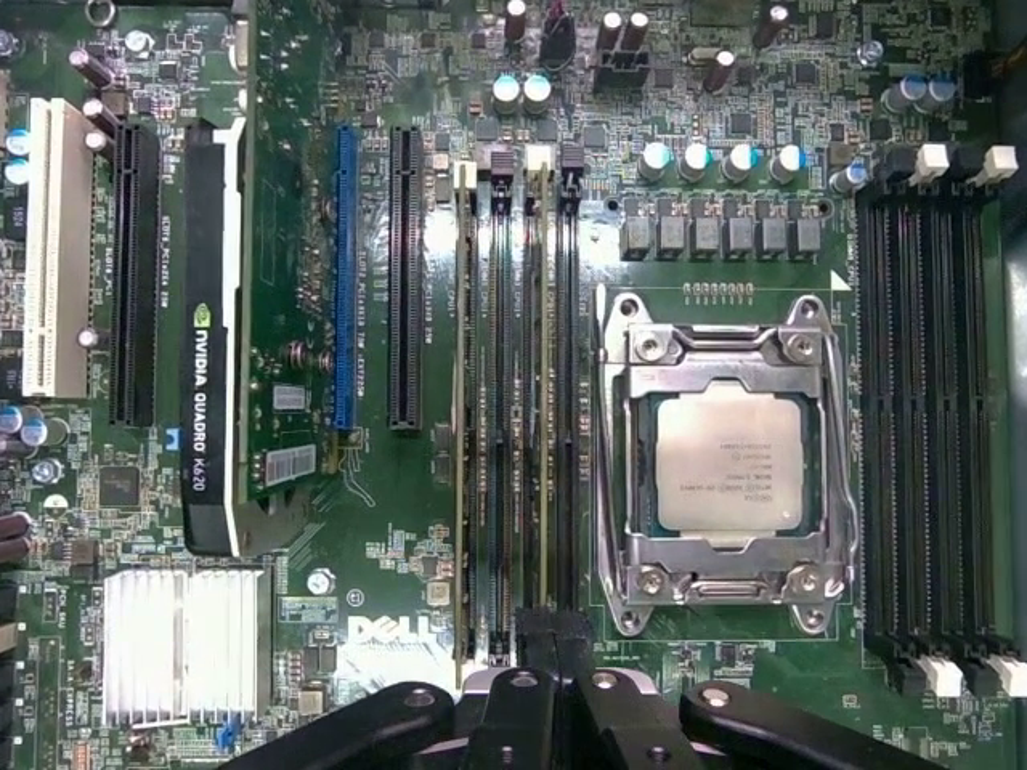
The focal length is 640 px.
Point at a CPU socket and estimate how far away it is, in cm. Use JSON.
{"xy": [726, 506], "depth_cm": 18.6}
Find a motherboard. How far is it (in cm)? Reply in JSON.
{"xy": [429, 321], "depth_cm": 19.4}
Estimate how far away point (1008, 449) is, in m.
0.195
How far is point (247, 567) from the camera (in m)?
0.189
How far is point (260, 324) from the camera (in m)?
0.128
